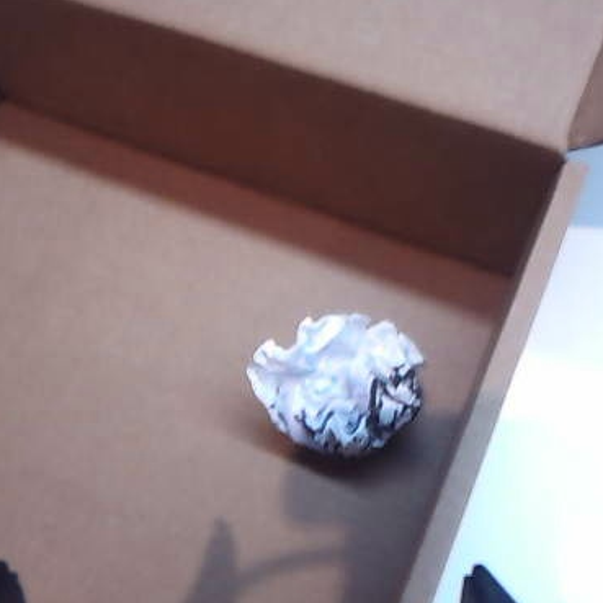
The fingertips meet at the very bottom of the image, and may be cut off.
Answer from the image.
how far till the fingertips are even with the box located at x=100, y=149 7.3 inches
Estimate how far the box sits to the left or right of the gripper tips. 2.7 inches left
